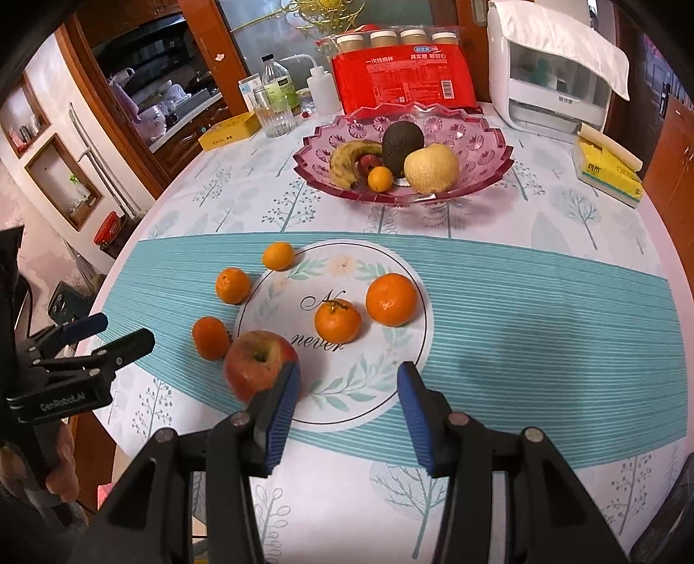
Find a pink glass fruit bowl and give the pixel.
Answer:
(477,143)

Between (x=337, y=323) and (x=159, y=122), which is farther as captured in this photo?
(x=159, y=122)

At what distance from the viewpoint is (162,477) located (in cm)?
4.5

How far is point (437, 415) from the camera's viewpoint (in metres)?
0.077

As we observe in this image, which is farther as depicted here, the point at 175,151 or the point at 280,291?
the point at 175,151

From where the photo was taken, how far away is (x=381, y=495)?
0.167 metres

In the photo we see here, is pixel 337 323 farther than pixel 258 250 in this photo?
No

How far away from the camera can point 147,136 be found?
37.58 inches

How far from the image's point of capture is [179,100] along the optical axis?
107.0 centimetres

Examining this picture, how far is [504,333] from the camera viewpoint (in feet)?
0.690

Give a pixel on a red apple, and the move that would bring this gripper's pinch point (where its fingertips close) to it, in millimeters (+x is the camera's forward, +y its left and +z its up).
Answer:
(260,365), offset (60, 68, -14)

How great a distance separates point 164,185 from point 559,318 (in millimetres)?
1604

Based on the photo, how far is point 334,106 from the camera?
0.518 m

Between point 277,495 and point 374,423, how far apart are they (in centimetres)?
11.1

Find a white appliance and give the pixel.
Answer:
(560, 78)

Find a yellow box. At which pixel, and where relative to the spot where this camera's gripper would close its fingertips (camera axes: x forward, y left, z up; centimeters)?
[227, 130], offset (42.3, 32.4, 48.6)

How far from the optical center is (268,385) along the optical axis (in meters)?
0.184

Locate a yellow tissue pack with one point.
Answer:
(607, 169)

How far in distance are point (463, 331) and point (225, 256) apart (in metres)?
0.311

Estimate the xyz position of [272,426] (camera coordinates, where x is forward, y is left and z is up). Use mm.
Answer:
(74, 24, -40)

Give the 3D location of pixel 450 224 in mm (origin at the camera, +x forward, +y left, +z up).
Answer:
(284, -118, 85)

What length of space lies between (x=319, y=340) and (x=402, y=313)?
8.4cm
